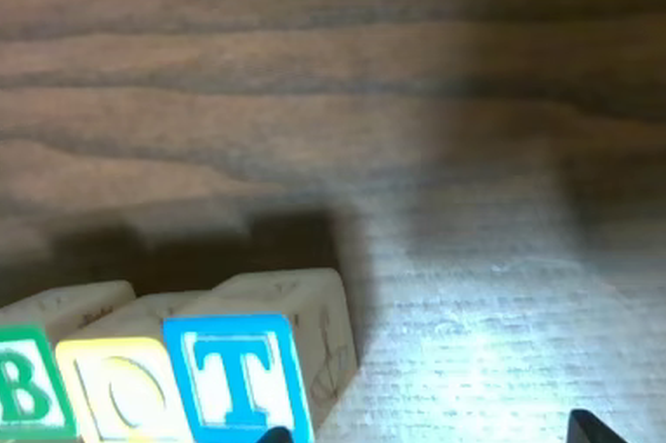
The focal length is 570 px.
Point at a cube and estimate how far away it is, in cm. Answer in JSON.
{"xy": [259, 344], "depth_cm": 11.3}
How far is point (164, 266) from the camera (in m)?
0.151
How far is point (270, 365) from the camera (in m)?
0.114
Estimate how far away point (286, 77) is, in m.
0.128
